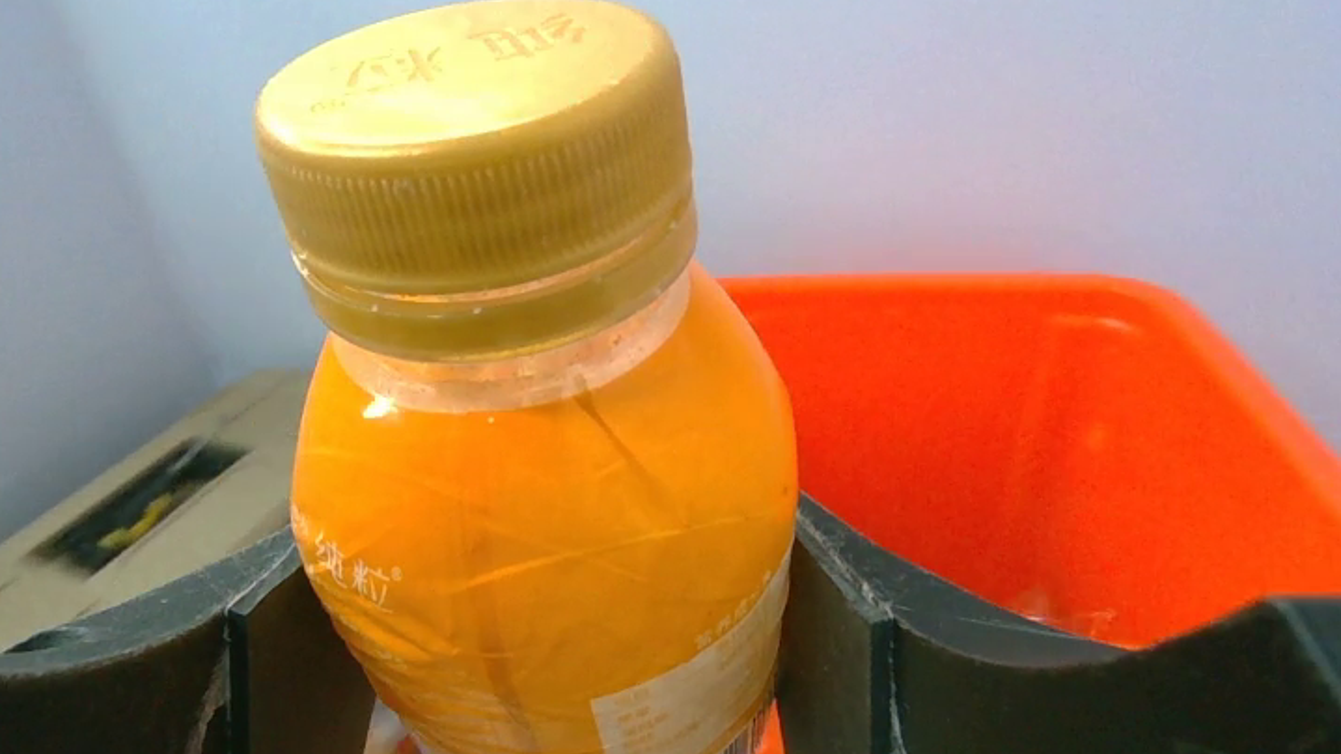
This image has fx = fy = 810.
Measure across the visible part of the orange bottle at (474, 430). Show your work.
Physical size ≈ 5.8 cm
Edges: (299, 446), (787, 402)
Size in the image = √((787 − 299)² + (446 − 402)²) = 490 px
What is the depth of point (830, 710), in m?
0.098
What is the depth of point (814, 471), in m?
0.557
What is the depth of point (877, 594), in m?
0.089
